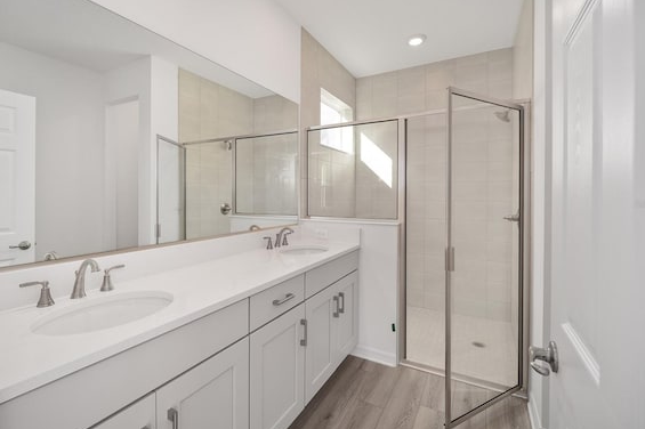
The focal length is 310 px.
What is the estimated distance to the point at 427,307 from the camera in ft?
10.3

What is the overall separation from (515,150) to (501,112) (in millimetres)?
244

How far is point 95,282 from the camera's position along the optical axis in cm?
120

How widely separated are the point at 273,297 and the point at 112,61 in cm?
125

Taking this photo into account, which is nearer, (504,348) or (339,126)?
(504,348)

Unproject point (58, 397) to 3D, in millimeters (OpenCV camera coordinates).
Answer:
(-587, 406, 675)

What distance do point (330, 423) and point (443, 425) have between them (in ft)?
2.01

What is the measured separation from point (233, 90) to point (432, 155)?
6.72 feet

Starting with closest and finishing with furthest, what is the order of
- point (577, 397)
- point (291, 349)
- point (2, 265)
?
point (577, 397), point (2, 265), point (291, 349)

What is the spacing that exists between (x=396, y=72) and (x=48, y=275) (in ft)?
11.5

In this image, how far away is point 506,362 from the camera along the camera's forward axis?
6.62 feet

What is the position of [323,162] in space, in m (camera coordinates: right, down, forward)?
(0.00, -0.47, 2.72)

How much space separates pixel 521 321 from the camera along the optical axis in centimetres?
192

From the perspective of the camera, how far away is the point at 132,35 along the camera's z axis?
1.35 metres

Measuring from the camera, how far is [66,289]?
113 cm

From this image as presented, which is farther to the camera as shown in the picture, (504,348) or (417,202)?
(417,202)

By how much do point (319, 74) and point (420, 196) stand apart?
1.56m

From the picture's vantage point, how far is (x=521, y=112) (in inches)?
73.3

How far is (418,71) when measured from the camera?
3352 millimetres

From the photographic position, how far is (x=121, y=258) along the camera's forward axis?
1315 mm

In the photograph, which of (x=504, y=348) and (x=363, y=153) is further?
(x=363, y=153)

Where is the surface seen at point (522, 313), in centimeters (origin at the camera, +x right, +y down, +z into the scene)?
(119, 58, 191)

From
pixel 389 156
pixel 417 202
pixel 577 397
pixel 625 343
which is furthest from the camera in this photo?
pixel 417 202
